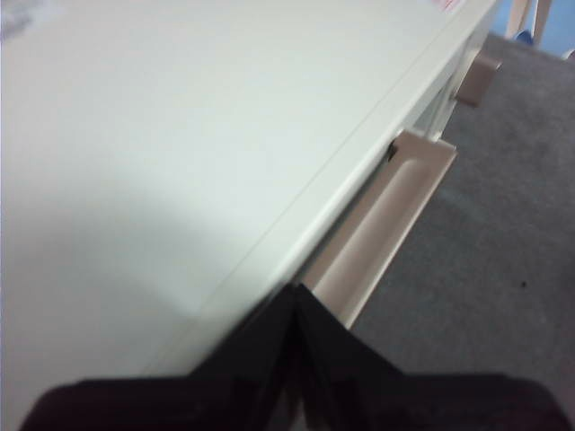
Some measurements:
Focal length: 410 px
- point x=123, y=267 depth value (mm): 139
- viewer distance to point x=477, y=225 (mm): 398
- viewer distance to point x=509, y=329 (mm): 340
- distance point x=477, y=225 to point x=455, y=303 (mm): 91
